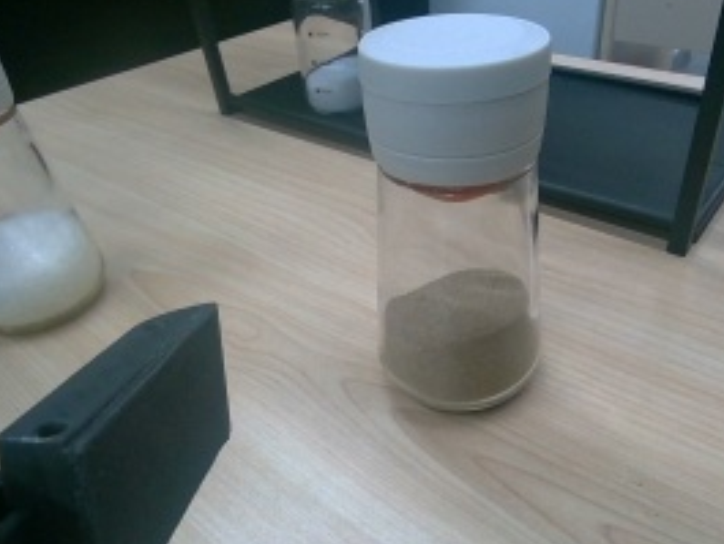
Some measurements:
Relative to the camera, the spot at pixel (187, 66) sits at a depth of 28.8 inches.
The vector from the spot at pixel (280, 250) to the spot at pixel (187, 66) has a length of 17.7 inches.
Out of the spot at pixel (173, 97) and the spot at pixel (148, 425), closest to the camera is the spot at pixel (148, 425).
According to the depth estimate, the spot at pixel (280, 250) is 14.7 inches from the camera.
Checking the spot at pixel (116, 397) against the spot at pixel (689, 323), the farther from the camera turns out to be the spot at pixel (689, 323).
